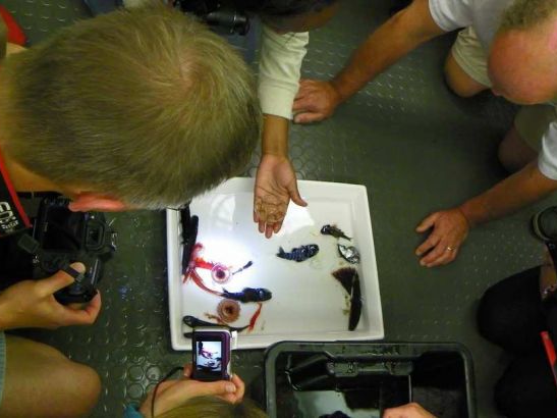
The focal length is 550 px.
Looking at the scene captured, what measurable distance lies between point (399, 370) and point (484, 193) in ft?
1.90

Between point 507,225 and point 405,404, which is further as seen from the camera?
point 507,225

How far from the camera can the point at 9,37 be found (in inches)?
43.7

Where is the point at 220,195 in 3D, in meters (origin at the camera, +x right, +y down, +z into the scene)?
(-0.13, -0.03, 1.26)

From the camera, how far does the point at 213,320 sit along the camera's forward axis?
1198mm

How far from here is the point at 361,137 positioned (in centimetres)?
151

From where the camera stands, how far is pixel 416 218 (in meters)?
1.49

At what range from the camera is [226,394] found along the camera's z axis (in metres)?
0.88

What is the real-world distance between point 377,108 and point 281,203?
518mm

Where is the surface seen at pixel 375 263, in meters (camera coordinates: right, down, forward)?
(0.23, 0.13, 1.32)

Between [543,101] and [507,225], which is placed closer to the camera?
[543,101]

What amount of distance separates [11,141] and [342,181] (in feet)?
3.08

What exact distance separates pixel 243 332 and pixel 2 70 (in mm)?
744

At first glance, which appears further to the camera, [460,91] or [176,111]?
[460,91]

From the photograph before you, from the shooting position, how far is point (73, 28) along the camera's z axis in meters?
0.63

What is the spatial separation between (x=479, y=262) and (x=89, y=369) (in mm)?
1024

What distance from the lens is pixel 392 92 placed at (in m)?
1.59

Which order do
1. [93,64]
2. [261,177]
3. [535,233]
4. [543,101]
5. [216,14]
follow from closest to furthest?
[93,64]
[216,14]
[543,101]
[261,177]
[535,233]

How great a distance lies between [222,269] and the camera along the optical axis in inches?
48.6

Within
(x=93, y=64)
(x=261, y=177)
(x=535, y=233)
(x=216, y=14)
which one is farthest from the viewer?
(x=535, y=233)

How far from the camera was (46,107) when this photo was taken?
0.61 metres

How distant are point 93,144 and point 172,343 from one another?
0.64m

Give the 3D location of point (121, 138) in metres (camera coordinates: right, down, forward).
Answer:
(-0.17, -0.08, 0.61)
